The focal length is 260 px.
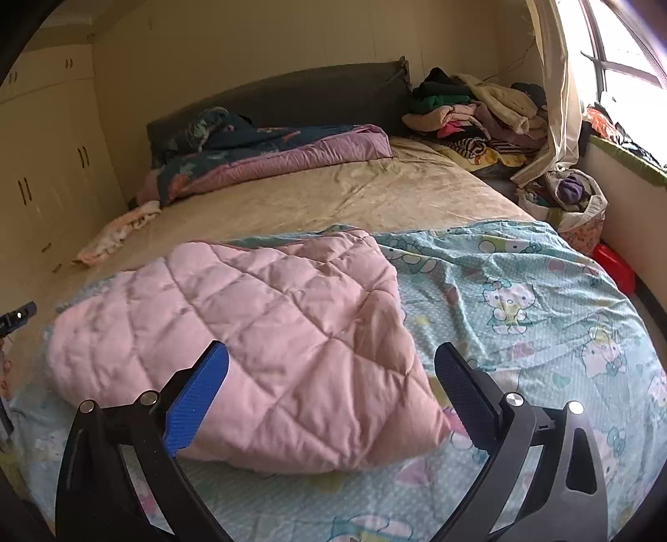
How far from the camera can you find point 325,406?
15.5 cm

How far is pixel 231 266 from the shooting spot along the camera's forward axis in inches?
11.84

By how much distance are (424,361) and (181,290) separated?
280mm

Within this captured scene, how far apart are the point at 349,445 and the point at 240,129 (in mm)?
1574

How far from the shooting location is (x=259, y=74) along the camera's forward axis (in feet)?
5.002

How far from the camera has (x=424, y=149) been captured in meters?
1.069

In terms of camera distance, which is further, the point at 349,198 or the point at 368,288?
the point at 349,198

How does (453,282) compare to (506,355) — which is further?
(453,282)

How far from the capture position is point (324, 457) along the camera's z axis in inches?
5.34

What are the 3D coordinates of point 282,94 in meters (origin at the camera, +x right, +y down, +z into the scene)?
(-0.359, -1.289, 1.492)

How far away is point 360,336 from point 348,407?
6.4 cm

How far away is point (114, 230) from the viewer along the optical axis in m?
0.858

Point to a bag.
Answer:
[580,209]

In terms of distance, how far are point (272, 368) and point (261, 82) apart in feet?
6.860

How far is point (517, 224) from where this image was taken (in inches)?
17.59

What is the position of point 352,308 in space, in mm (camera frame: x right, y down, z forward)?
(20, 33, 238)

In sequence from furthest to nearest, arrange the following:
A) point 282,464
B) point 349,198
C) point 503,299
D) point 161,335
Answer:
point 349,198 → point 503,299 → point 161,335 → point 282,464

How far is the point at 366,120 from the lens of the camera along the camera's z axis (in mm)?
1556
